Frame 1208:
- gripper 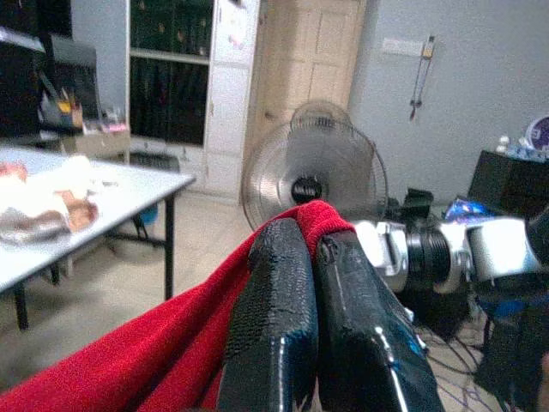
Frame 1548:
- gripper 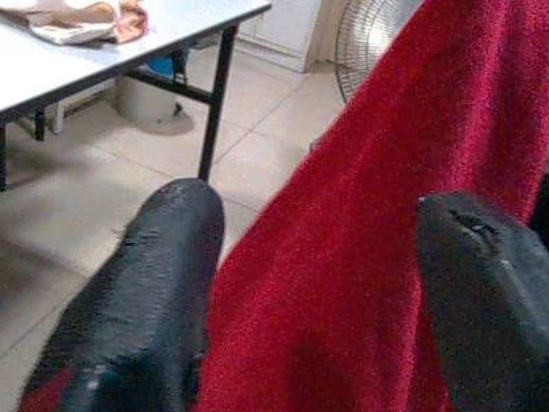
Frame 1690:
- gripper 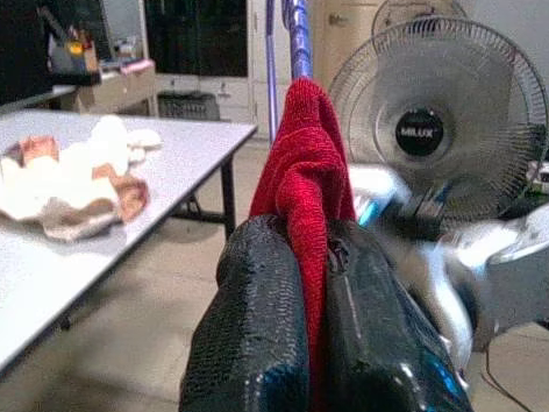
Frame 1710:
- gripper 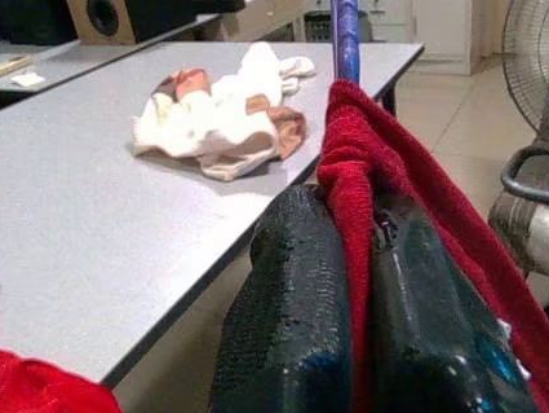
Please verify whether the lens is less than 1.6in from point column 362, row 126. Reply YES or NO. NO.
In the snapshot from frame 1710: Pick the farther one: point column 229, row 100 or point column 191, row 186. Point column 229, row 100.
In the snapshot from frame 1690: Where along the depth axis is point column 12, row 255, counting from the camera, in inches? 22.7in.
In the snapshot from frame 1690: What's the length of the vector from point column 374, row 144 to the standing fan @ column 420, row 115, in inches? 5.0in.
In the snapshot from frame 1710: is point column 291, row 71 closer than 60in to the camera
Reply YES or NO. YES.
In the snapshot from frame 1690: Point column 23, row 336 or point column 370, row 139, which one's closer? Point column 23, row 336.
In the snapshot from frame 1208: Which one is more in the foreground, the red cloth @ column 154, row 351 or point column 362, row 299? Point column 362, row 299.
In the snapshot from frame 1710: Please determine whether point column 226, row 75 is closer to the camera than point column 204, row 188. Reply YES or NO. NO.
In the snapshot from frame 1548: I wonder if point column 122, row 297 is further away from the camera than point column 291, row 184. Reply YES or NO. NO.
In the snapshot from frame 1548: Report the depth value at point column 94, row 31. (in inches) 24.8in.
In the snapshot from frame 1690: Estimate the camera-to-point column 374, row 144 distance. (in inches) 42.1in.
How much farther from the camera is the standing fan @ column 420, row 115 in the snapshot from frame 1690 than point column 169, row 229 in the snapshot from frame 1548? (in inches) 35.7in.
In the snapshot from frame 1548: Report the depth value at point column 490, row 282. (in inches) 2.8in.
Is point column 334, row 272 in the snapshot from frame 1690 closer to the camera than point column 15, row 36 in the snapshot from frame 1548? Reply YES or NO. YES.
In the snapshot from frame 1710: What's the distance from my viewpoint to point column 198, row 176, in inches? 26.2in.
